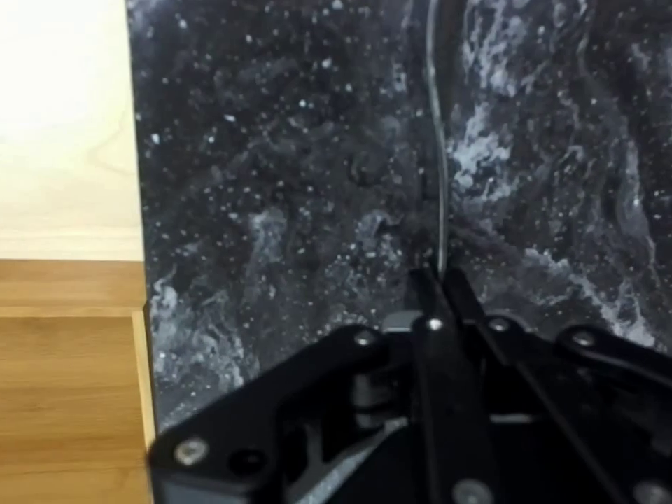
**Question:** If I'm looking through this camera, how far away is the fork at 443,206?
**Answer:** 16.3cm

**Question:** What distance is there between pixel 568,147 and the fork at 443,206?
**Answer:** 4.4cm

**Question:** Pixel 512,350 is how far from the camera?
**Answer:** 11.7cm

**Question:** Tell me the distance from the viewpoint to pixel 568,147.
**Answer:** 16.2cm

